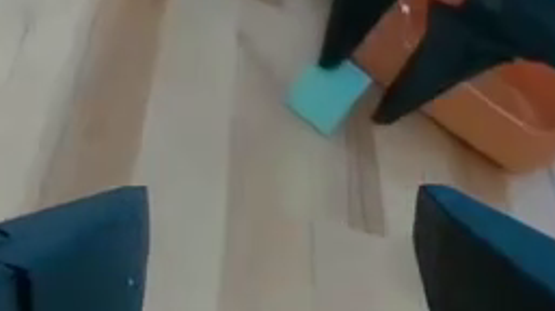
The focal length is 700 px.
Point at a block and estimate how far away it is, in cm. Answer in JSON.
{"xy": [329, 89], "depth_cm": 37.9}
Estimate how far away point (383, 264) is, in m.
0.33
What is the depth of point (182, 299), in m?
0.28
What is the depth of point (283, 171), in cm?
34.8
